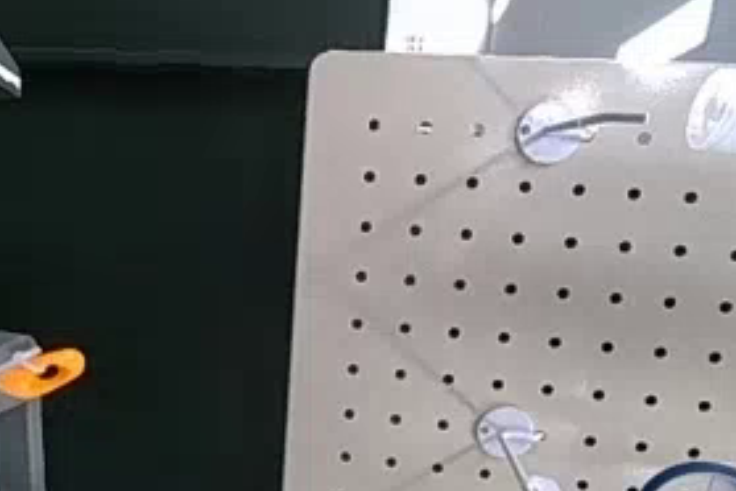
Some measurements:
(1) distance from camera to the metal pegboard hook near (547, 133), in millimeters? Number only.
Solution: 312
